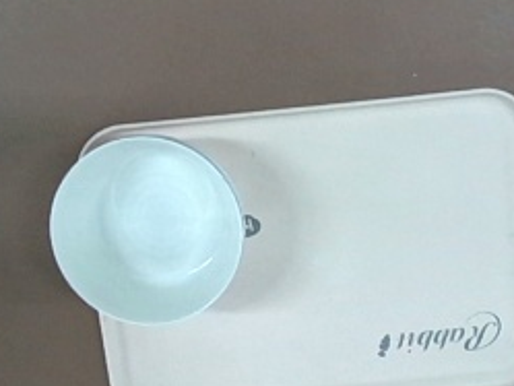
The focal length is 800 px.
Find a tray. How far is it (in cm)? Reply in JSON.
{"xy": [405, 250], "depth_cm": 54.7}
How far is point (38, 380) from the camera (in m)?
0.570
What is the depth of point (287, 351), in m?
0.561
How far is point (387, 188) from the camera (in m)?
0.539
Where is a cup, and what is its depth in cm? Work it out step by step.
Pixel: (147, 232)
Opposite edges: (50, 230), (244, 230)
Size in the image = 244 - 50 = 194 px
Real size: about 11.9 cm
Depth = focal length * real size / size in the image = 800 * 11.9 / 194 = 49.1 cm
